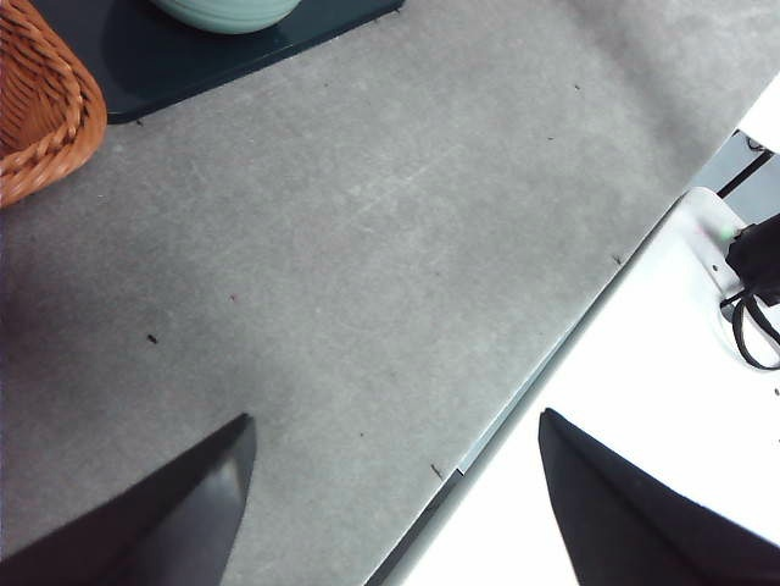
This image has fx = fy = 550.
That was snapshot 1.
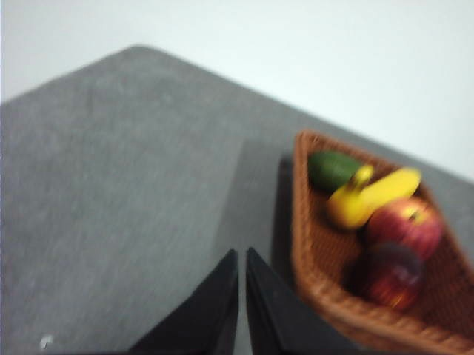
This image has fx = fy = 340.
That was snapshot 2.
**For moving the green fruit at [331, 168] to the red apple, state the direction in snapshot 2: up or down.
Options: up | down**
down

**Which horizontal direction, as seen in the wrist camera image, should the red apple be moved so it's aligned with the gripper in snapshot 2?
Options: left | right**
left

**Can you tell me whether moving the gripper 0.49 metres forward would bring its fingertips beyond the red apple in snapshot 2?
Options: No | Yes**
Yes

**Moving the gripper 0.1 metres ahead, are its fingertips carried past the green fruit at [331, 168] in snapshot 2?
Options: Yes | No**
No

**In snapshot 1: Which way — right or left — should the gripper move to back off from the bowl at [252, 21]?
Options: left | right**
right

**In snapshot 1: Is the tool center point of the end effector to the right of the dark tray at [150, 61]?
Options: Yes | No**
Yes

